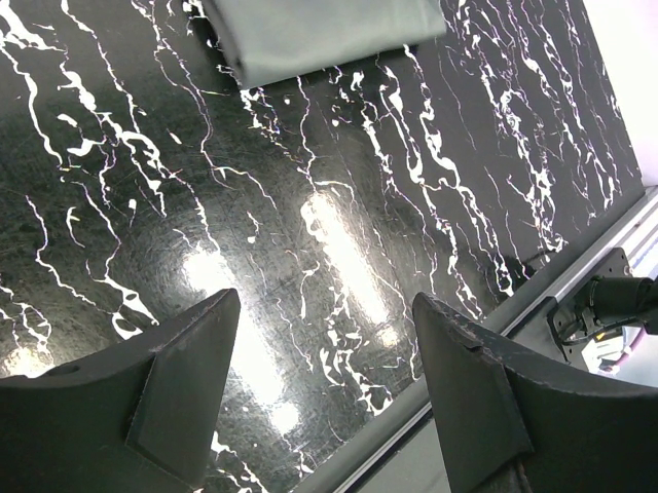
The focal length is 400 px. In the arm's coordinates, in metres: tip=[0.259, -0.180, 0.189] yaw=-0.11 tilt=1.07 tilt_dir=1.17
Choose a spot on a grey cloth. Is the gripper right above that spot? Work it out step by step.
Grey cloth: pixel (272, 40)
Spot straight below the gripper: (215, 300)
Gap right in the image ≈ 0.029 m
Gap up in the image ≈ 0.211 m
Image right, in the arm's axes = (cos(yaw), sin(yaw)) = (cos(-0.11), sin(-0.11)) = (0.994, -0.110)
Image up, in the arm's axes = (-sin(yaw), cos(yaw)) = (0.110, 0.994)
Move = gap right · image right + gap up · image up = 0.029 · (0.994, -0.110) + 0.211 · (0.110, 0.994) = (0.052, 0.207) m
Target = tip + move = (0.259, -0.180) + (0.052, 0.207) = (0.311, 0.027) m
Distance to move = √(0.052² + 0.207²) = 0.213 m
Lined up (within 0.02 m)? 0.213 ≥ 0.02, so no
